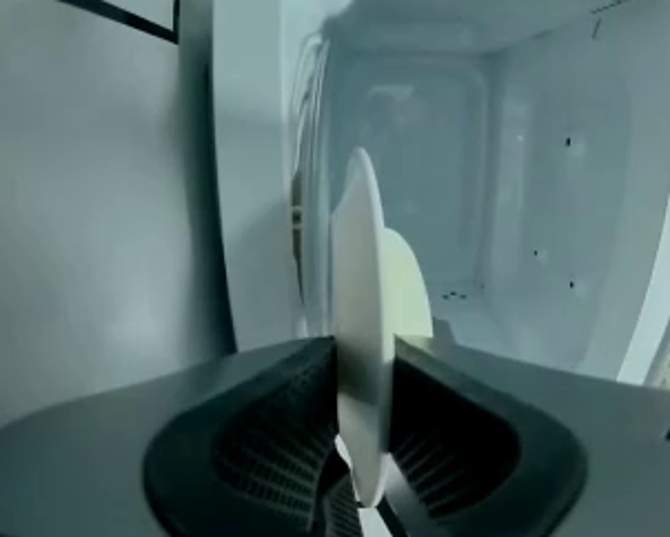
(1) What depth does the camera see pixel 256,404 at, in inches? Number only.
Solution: 3.1
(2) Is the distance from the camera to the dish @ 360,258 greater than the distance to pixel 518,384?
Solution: Yes
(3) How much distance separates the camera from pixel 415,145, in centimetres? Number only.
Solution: 35.2
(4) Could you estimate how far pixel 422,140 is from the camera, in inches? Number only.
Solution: 13.8
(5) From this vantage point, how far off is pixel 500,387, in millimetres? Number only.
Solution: 75
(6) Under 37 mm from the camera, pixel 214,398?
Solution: No
